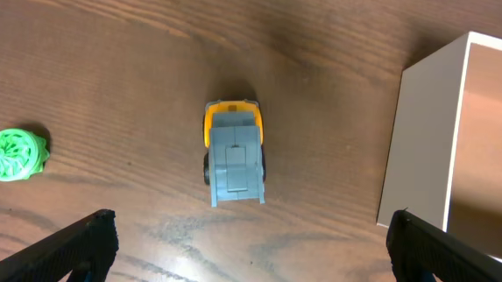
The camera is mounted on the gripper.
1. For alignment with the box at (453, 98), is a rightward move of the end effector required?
yes
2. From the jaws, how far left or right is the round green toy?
9.0 inches to the left, roughly.
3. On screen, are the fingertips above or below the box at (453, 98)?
In the frame, the fingertips are below the box at (453, 98).
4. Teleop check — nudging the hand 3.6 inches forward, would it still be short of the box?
yes
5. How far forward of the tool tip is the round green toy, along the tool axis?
Close to 6.5 inches.
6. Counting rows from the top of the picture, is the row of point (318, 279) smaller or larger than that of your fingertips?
The row number is larger for point (318, 279).
